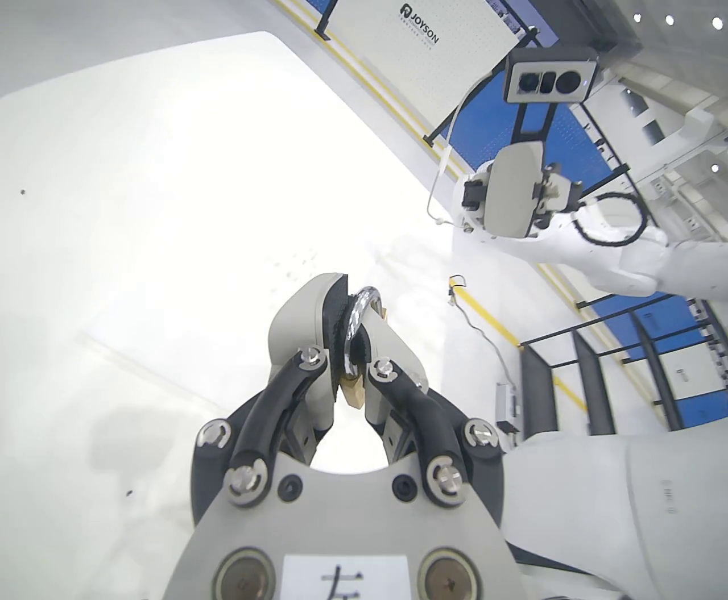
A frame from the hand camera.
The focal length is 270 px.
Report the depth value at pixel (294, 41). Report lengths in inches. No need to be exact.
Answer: approx. 81 inches
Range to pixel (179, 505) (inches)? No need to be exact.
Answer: approx. 7 inches
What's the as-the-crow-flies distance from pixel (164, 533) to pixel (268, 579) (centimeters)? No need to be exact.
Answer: approx. 20 centimeters
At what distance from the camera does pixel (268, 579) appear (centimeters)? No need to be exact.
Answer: approx. 5 centimeters
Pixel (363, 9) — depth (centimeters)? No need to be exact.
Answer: approx. 219 centimeters
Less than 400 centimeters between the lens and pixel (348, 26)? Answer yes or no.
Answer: yes
